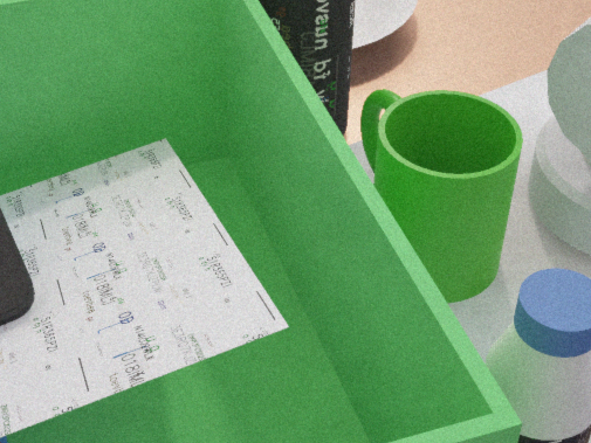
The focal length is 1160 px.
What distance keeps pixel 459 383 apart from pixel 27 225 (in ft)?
0.747

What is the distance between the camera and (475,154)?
1.883 feet

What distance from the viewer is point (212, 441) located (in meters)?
0.496

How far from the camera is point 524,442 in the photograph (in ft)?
1.362

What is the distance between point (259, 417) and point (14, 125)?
0.197 metres

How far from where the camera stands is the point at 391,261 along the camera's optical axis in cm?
42.2

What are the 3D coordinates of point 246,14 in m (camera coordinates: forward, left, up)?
(0.541, 0.023, 0.097)

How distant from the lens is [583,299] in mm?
395

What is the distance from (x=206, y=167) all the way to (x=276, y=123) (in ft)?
0.362

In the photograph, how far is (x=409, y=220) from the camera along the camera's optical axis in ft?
1.752

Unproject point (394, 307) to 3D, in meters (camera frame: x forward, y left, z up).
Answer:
(0.429, -0.037, -0.032)

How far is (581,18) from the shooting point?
0.759 metres

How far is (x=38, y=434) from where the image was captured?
496 millimetres
